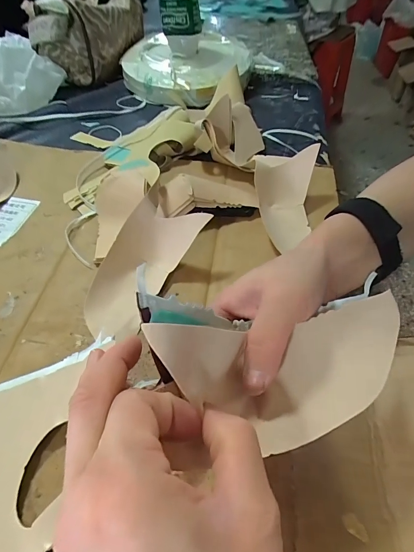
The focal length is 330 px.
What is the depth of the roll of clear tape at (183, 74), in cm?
60.9
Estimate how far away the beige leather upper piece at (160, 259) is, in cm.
31.9
